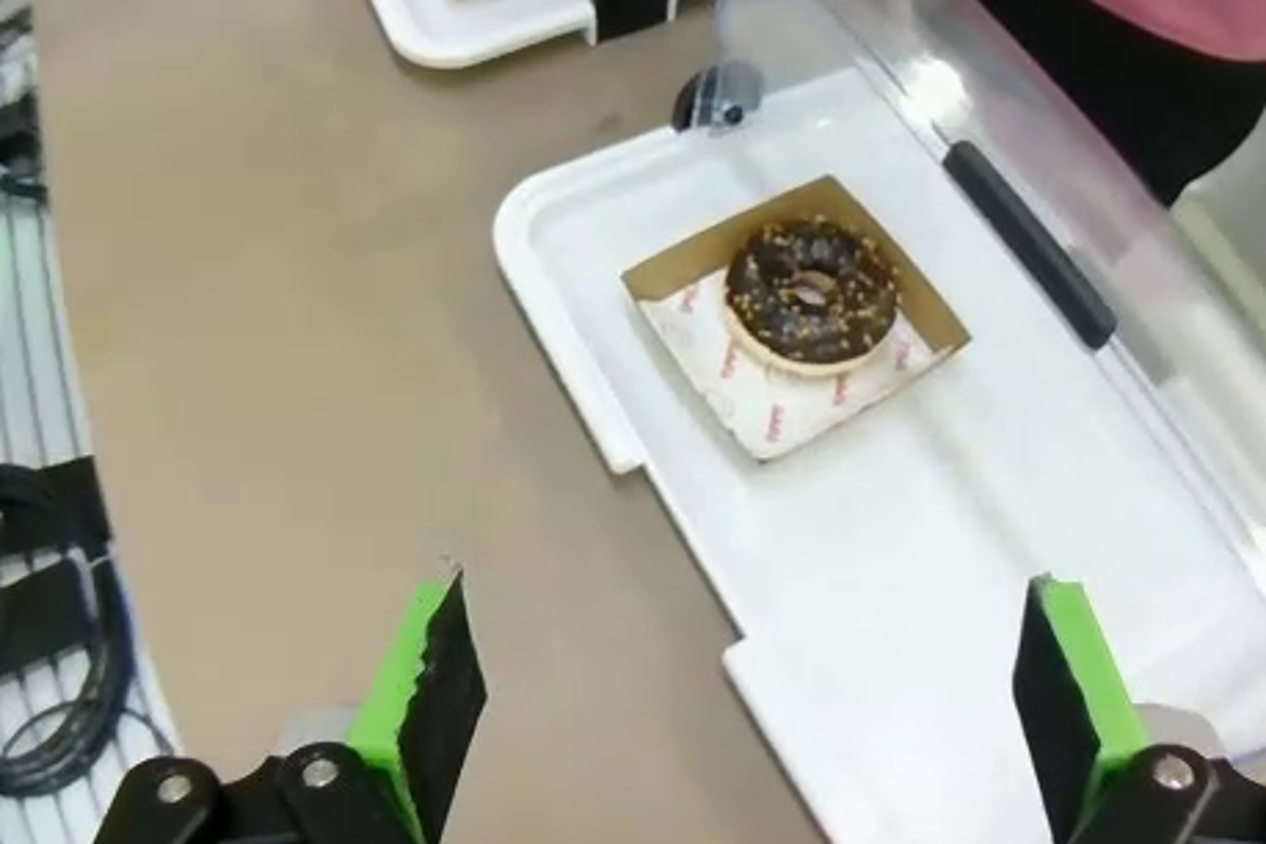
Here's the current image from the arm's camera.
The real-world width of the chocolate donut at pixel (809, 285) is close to 9.2 cm.
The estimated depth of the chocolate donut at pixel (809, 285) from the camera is 52.9 cm.
